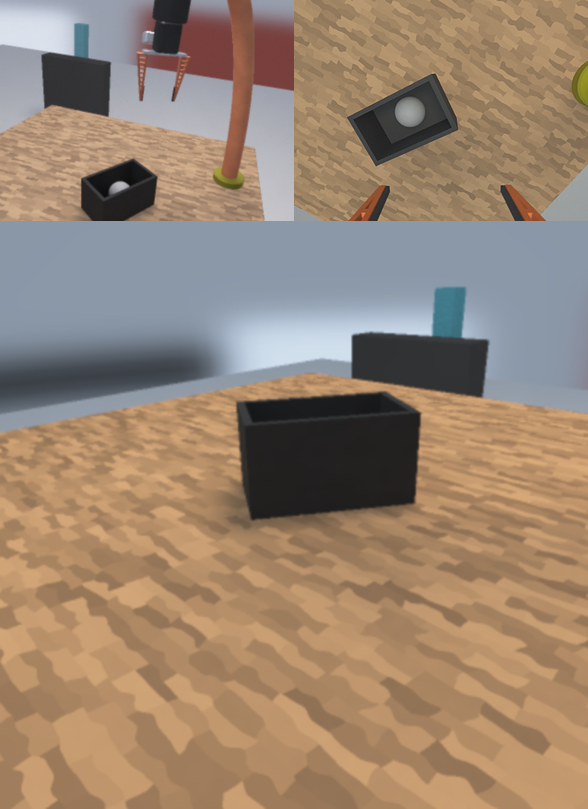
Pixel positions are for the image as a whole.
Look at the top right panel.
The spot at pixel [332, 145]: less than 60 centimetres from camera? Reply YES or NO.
YES

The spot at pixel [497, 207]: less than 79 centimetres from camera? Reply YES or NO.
YES

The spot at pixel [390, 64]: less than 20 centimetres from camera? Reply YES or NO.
NO

